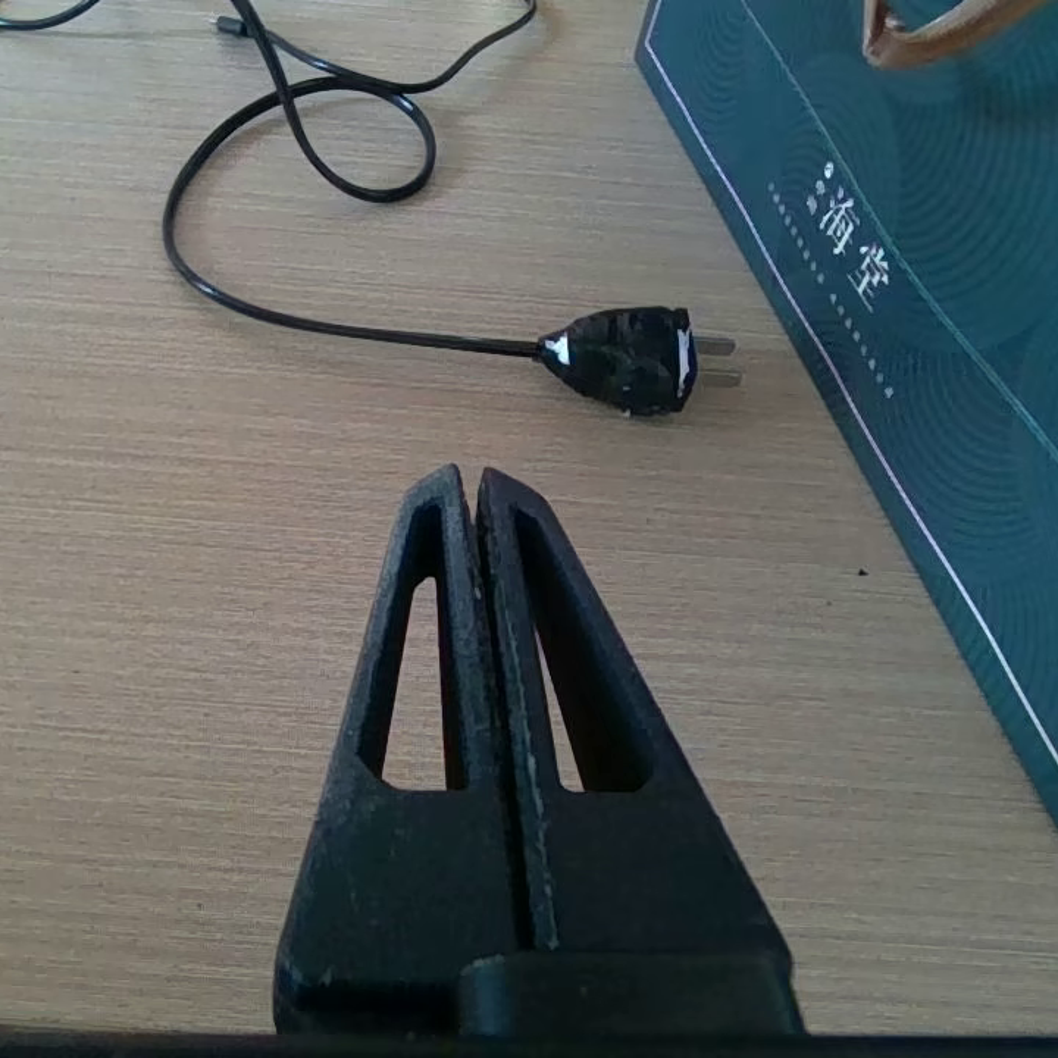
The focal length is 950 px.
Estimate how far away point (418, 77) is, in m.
0.357
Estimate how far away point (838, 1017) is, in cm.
19.9
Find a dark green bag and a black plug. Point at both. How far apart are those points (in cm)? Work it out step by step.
Dark green bag: at (1024, 215), depth ≈ 20.5 cm
Black plug: at (626, 354), depth ≈ 26.4 cm
Gap across the image ≈ 7.6 cm
Depth gap = 26.4 - 20.5 = 5.9 cm
Total distance = sqrt(gap across the image^2 + depth gap^2) = sqrt(7.6^2 + 5.9^2) = 9.6 cm
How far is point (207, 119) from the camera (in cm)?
34.1
